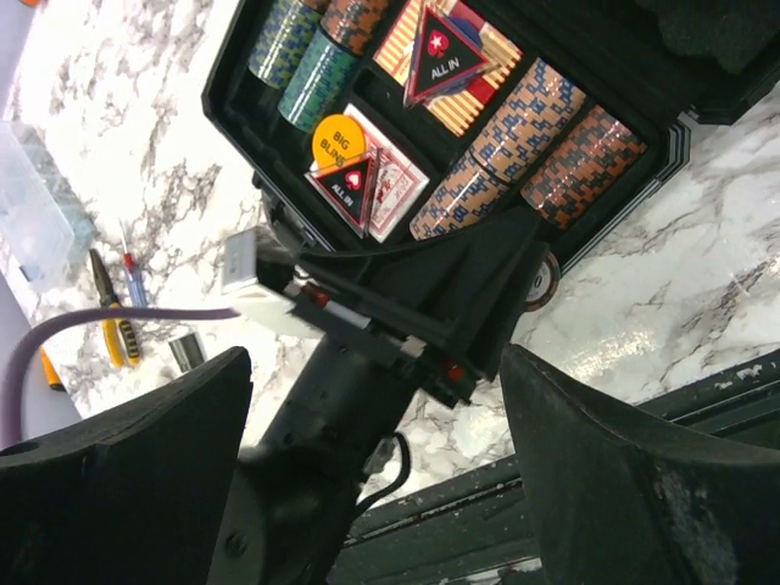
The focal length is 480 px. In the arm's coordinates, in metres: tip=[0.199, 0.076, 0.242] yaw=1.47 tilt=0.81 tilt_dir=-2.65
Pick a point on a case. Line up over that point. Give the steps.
Case: at (607, 45)
Where the gripper would land: (462, 309)
Error right in the picture ~ 0.037 m
Error up in the picture ~ 0.120 m
Picture right, in the arm's axes = (cos(yaw), sin(yaw)) = (cos(1.47), sin(1.47)) = (0.101, 0.995)
Picture up, in the arm's axes = (-sin(yaw), cos(yaw)) = (-0.995, 0.101)
Move = error right * picture right + error up * picture up = 0.037 * (0.101, 0.995) + 0.120 * (-0.995, 0.101) = (-0.116, 0.049) m
Goal = tip + move = (0.199, 0.076) + (-0.116, 0.049) = (0.083, 0.125) m
Distance to move = sqrt((-0.116)**2 + 0.049**2) = 0.126 m
Lined up to begin with (within 0.02 m)? 0.126 >= 0.02, so no
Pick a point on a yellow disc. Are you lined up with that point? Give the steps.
Yellow disc: at (339, 139)
Where the gripper would land: (462, 309)
Error right in the picture ~ -0.159 m
Error up in the picture ~ 0.089 m
Picture right, in the arm's axes = (cos(yaw), sin(yaw)) = (cos(1.47), sin(1.47)) = (0.101, 0.995)
Picture up, in the arm's axes = (-sin(yaw), cos(yaw)) = (-0.995, 0.101)
Move = error right * picture right + error up * picture up = -0.159 * (0.101, 0.995) + 0.089 * (-0.995, 0.101) = (-0.105, -0.149) m
Goal = tip + move = (0.199, 0.076) + (-0.105, -0.149) = (0.094, -0.073) m
Distance to move = sqrt((-0.105)**2 + (-0.149)**2) = 0.182 m
Lined up (within 0.02 m)? 0.182 >= 0.02, so no
